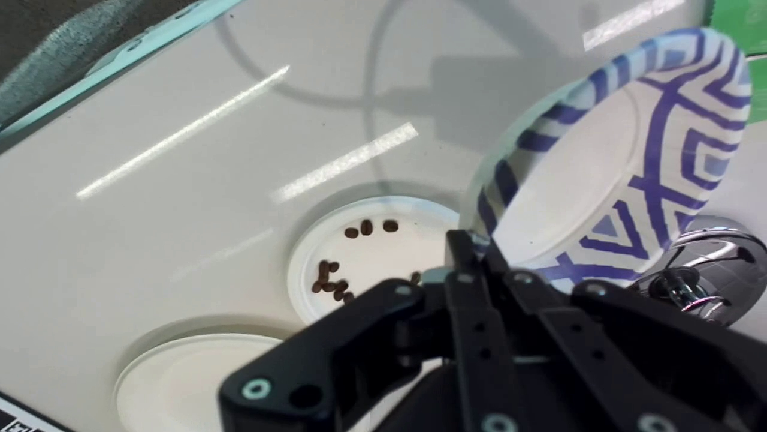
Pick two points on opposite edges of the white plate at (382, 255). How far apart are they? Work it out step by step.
Actual size ≈ 12.6 cm
Edge pixels: (288, 282), (450, 210)
Size in the image = √((450 − 288)² + (282 − 210)²) = 177 px
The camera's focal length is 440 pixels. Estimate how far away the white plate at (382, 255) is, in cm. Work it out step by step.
Distance from the camera = focal length × actual size / size in the image = 440 × 12.6 / 177 = 31.3 cm
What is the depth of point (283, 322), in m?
0.351
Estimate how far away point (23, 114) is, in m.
0.260
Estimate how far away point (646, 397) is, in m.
0.075
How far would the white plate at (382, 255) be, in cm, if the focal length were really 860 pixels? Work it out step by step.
Distance from the camera = focal length × actual size / size in the image = 860 × 12.6 / 177 = 61.2 cm
